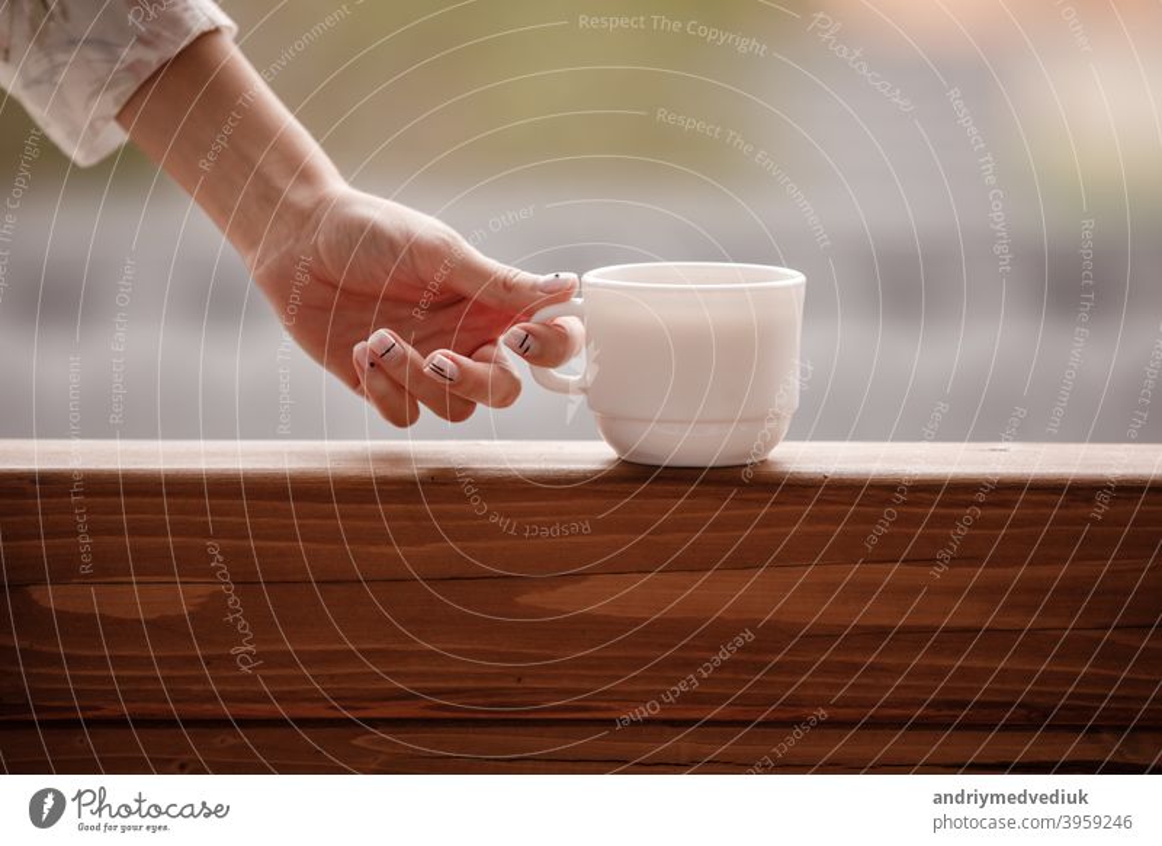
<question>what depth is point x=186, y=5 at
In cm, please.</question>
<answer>Approx. 77.7 centimeters.</answer>
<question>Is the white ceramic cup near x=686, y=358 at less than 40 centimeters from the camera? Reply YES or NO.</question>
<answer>NO.</answer>
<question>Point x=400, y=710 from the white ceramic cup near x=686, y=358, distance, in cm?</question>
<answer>Approx. 17.5 centimeters.</answer>
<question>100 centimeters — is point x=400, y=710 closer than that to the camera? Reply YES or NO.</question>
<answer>YES.</answer>
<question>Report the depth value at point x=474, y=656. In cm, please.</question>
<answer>Approx. 71.3 centimeters.</answer>
